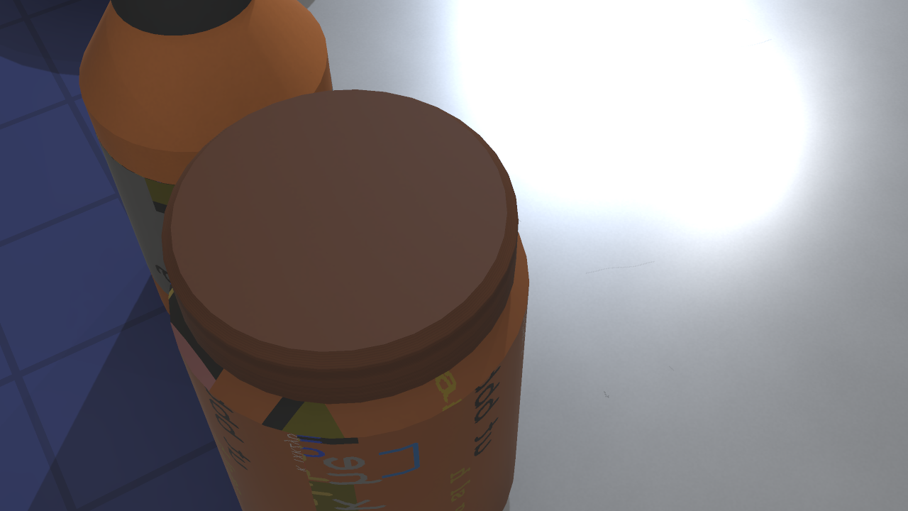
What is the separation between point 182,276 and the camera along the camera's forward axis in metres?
0.18

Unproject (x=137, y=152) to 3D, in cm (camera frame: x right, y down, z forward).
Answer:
(-6.6, -2.1, 23.1)

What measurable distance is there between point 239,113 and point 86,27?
163 mm

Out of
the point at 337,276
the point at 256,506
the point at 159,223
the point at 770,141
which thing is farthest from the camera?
the point at 770,141

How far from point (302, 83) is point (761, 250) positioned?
142 mm

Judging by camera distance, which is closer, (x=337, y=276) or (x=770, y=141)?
(x=337, y=276)

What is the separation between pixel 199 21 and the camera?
0.22 meters

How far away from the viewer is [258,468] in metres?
0.20

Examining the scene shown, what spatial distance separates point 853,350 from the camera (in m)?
0.29

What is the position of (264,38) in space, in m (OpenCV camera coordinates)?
(-0.039, -0.044, 0.227)

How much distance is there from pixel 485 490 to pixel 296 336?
0.07 meters

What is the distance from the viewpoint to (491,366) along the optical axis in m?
0.19

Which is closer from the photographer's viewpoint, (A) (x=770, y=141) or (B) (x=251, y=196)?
(B) (x=251, y=196)

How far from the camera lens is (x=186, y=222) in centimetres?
18.8

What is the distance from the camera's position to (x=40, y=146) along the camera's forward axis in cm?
33.1

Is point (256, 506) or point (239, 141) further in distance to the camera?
point (256, 506)

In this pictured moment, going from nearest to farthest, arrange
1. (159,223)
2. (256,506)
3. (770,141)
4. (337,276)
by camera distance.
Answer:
(337,276), (256,506), (159,223), (770,141)

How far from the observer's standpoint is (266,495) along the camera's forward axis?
21.5 cm

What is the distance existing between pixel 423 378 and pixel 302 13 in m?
0.10

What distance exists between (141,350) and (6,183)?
75 mm

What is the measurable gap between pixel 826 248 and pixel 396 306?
172 millimetres

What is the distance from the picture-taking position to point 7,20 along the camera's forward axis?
14.36 inches

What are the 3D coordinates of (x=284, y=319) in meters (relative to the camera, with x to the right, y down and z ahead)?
(-0.027, 0.010, 0.176)
